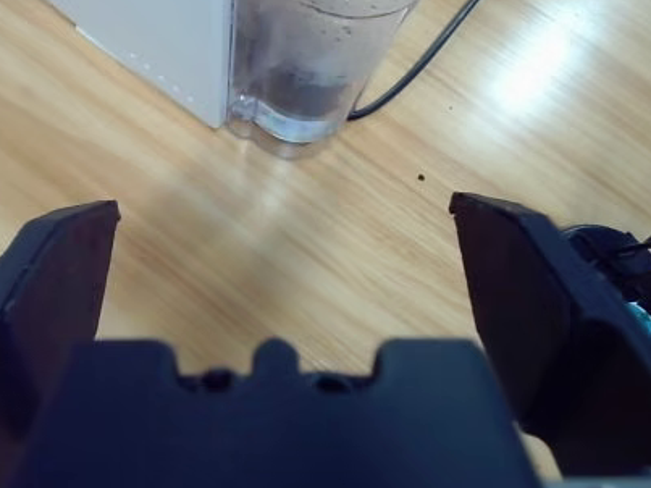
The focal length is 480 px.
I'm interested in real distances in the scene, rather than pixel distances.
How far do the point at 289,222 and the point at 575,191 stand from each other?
218 millimetres

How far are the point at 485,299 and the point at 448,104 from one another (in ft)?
0.96

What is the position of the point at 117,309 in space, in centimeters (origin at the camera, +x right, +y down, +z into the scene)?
(-12.5, 4.0, 27.9)

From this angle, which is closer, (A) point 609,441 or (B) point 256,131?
(A) point 609,441

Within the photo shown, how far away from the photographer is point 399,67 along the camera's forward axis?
37.0 cm

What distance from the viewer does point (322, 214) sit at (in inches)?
12.82

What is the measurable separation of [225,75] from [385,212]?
0.14 metres

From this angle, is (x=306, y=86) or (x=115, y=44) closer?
(x=306, y=86)

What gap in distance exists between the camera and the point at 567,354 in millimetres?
81

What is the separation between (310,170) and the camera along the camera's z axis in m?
0.33

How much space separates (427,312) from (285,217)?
112 mm

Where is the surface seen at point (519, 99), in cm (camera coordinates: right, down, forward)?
(15.0, -11.3, 38.8)

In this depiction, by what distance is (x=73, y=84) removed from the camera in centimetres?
30.7

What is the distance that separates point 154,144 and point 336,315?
0.17 metres

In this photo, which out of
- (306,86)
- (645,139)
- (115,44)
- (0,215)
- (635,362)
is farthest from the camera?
(645,139)

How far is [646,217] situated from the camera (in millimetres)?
387

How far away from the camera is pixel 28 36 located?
308 millimetres

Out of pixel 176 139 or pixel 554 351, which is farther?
pixel 176 139

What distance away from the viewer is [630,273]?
34.6cm

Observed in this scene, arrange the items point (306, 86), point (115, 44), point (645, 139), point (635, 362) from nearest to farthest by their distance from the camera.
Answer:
point (635, 362) → point (306, 86) → point (115, 44) → point (645, 139)

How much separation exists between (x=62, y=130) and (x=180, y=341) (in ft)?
0.52

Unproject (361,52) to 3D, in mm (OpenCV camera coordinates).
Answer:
(16, -89, 224)

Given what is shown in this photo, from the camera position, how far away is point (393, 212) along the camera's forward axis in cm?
33.8
